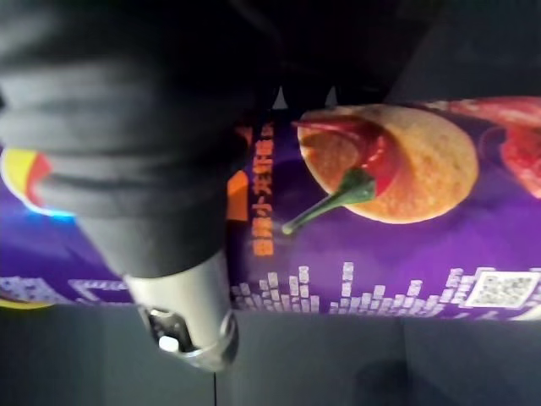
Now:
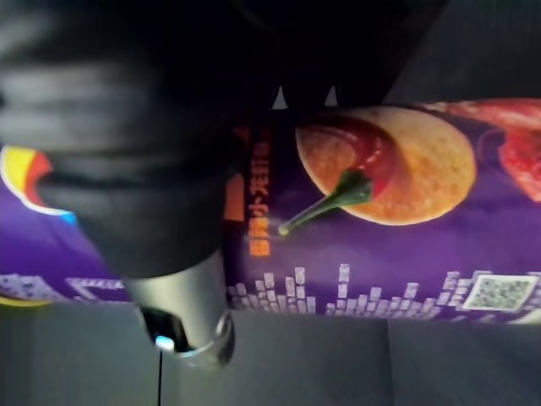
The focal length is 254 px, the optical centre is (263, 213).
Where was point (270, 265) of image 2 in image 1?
moved
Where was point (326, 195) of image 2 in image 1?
moved
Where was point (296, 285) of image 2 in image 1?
moved
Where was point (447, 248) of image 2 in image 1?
moved
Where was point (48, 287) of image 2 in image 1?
on the gripper
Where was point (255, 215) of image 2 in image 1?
moved
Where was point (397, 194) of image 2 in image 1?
moved
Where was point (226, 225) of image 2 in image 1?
on the gripper
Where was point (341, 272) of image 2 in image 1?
moved
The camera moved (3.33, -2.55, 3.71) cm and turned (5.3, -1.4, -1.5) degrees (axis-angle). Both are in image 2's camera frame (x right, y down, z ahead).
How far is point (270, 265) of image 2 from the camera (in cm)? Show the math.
Match in image 1: it moved, so can't triangulate
Depth by eye ≈ 7.2 cm
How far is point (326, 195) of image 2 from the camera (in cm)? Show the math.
Match in image 1: it moved, so can't triangulate
Depth by eye ≈ 6.8 cm
